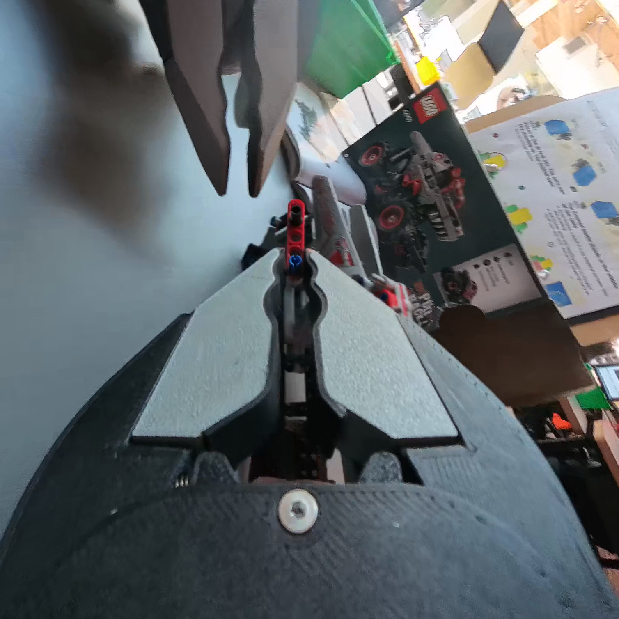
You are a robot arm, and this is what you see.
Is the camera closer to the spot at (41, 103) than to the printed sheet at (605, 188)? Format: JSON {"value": true}
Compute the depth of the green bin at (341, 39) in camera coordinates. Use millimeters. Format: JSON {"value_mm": 410}
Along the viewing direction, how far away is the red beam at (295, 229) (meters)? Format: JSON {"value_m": 0.148}
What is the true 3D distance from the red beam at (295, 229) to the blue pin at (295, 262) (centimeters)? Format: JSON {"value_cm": 2.2}
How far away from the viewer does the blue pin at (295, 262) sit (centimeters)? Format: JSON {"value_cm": 13.5}
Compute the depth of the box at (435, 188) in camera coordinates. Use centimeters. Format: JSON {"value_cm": 35.4}
